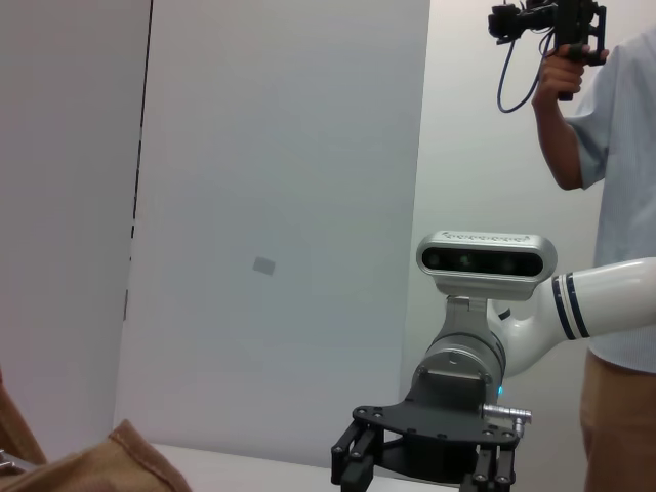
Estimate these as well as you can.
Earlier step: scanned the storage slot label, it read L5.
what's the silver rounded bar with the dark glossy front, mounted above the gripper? a camera module
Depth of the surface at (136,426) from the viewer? about 87.6 cm
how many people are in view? just one
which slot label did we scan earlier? The scanned slot label was L5.
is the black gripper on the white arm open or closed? It's open, with its fingers spread apart.
